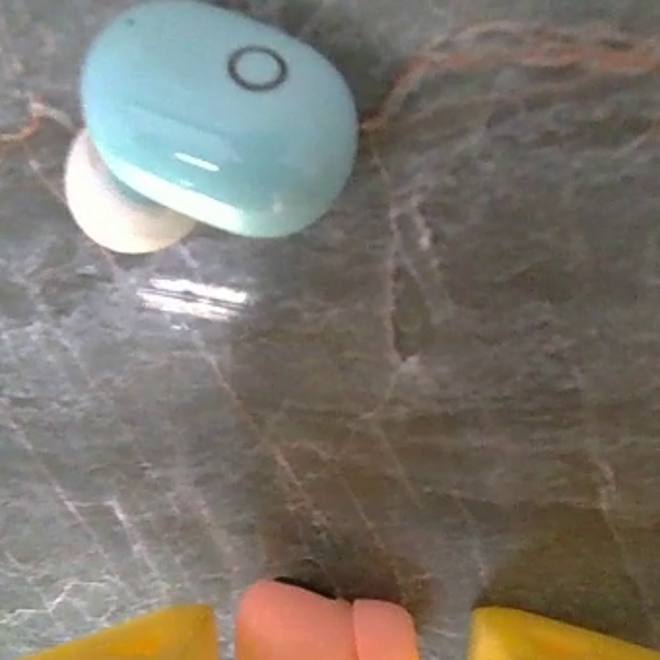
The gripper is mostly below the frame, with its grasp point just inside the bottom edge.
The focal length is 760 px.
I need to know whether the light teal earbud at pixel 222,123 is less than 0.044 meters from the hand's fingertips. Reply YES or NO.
NO
